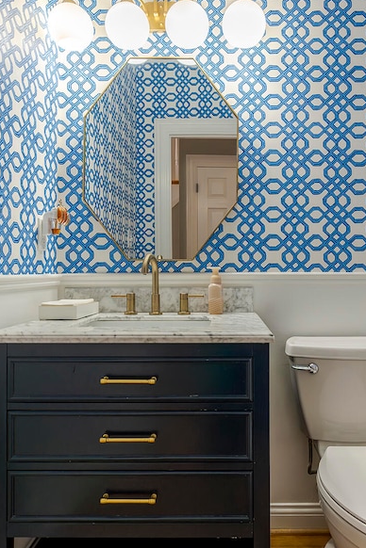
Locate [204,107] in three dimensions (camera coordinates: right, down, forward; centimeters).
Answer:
(9, -66, 207)

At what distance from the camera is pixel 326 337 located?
6.49 ft

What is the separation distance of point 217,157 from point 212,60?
0.39m

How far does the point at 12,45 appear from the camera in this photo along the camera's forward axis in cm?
170

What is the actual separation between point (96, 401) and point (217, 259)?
2.82 ft

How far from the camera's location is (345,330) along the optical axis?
2053 mm

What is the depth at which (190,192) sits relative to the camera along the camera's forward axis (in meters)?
2.08

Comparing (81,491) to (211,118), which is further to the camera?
(211,118)

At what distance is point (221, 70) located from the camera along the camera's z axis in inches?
81.8

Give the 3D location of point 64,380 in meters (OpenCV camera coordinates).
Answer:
(-0.32, 0.29, 1.45)

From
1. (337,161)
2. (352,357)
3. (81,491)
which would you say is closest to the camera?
(81,491)

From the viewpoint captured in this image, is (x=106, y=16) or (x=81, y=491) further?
(x=106, y=16)

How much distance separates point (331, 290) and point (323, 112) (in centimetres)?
71

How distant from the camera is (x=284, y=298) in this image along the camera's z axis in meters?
2.07

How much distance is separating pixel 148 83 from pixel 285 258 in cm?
89

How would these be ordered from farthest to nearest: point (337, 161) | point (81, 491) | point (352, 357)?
1. point (337, 161)
2. point (352, 357)
3. point (81, 491)

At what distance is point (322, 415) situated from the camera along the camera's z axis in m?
1.77

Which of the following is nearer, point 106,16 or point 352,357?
point 352,357

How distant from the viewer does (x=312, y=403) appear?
177cm

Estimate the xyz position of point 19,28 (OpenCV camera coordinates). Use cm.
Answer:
(-53, -80, 175)

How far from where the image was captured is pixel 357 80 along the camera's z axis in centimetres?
204

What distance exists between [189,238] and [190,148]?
0.36m

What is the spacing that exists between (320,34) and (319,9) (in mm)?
98
